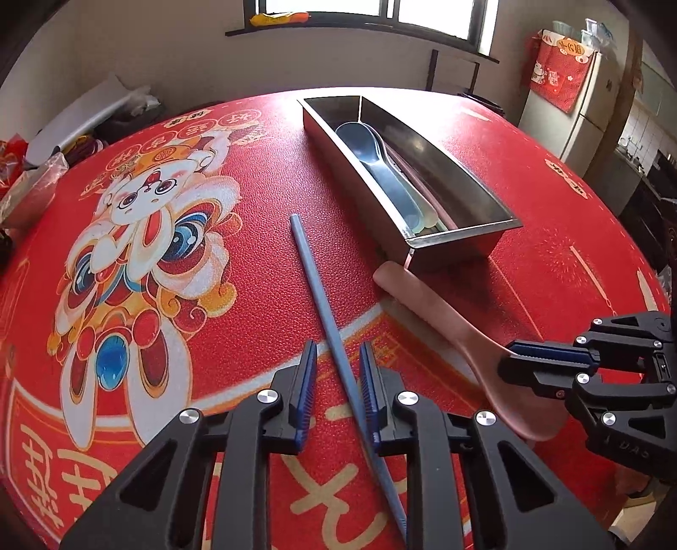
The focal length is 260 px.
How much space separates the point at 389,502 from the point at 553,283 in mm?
204

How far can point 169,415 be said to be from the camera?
10.5 centimetres

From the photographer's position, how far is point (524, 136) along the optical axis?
1.312ft

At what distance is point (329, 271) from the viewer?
0.535 feet

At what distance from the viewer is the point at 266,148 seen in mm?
263

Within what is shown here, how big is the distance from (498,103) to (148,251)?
203.9 cm

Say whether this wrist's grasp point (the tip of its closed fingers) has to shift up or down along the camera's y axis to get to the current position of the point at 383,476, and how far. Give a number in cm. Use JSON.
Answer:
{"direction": "down", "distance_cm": 5.3}

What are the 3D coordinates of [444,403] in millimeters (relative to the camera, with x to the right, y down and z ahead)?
(56, 63, 116)

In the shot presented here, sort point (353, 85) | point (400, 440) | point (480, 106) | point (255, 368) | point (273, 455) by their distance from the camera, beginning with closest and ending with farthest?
point (400, 440) → point (273, 455) → point (255, 368) → point (480, 106) → point (353, 85)

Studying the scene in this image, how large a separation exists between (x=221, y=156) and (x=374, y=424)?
0.980 ft

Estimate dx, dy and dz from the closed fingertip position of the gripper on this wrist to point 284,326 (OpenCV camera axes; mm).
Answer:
(-28, -10, 10)

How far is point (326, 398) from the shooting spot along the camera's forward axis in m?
0.118

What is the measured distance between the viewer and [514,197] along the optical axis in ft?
0.763

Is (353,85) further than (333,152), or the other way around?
(353,85)

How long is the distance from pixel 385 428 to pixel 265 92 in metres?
1.303

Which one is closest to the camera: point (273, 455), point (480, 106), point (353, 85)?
point (273, 455)

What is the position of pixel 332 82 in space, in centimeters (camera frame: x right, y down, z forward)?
(-1.8, -95.8, 98.4)

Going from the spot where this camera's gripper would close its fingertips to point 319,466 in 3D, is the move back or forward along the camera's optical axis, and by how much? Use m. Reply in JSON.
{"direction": "back", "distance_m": 0.032}

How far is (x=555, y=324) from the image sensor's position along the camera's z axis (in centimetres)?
14.2

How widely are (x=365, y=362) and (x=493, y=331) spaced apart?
93mm

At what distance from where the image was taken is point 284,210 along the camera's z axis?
196 millimetres

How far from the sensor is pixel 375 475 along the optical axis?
9.5cm

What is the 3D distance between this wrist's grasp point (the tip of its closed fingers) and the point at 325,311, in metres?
0.022

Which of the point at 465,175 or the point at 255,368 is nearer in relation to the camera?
the point at 255,368

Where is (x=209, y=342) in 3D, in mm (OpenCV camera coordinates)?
(-71, 34, 132)

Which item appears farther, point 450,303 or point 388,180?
point 388,180
